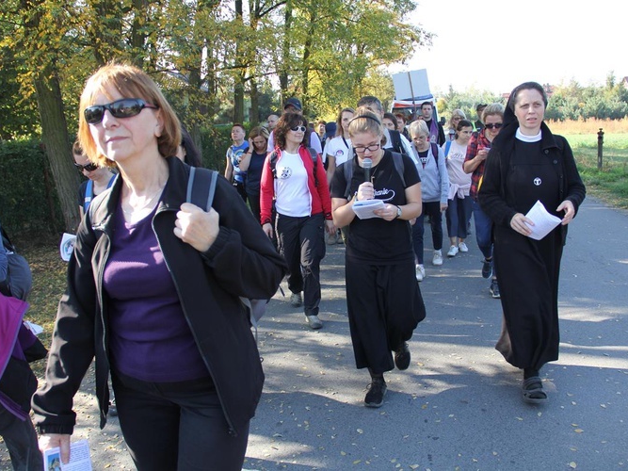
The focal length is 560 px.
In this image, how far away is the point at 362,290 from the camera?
4032 millimetres

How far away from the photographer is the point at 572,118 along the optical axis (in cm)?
5972

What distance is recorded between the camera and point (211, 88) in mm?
12574

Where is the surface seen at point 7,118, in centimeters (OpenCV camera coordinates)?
(-696, -266, 1268)

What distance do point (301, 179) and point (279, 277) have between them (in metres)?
3.80

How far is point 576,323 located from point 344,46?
17223mm

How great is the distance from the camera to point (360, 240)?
407cm

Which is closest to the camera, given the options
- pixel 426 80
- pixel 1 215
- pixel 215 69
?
pixel 1 215

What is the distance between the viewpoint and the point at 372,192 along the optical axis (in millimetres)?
3756

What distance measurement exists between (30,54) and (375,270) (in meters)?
6.29

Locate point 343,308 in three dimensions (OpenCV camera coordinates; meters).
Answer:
(0.33, 0.81, 6.18)

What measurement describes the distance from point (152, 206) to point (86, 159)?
2426 mm

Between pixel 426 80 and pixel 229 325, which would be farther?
pixel 426 80

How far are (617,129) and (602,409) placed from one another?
154 ft

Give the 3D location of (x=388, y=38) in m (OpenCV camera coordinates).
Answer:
(2.74, -7.25, 20.39)

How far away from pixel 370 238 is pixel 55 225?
7.76 metres

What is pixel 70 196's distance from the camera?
29.0 ft

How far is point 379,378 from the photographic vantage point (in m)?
4.05

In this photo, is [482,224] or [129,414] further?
[482,224]

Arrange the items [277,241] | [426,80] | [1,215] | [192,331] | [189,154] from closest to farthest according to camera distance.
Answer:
[192,331], [189,154], [277,241], [1,215], [426,80]

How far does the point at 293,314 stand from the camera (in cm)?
612

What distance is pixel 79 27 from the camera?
773 centimetres

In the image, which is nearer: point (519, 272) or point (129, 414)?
point (129, 414)
